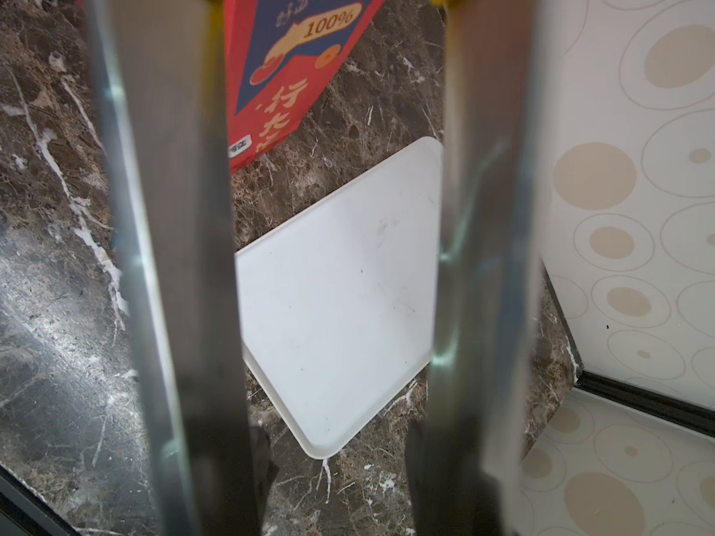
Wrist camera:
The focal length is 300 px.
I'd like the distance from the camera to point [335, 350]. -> It's about 392 mm away.
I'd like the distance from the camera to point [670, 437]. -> It's about 566 mm away.
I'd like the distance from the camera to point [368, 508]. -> It's about 427 mm away.
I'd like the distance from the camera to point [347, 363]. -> It's about 401 mm away.
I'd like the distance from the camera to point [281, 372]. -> It's about 360 mm away.
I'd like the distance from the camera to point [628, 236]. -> It's about 494 mm away.
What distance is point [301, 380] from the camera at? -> 372 mm or so.
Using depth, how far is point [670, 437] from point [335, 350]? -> It's about 630 mm.
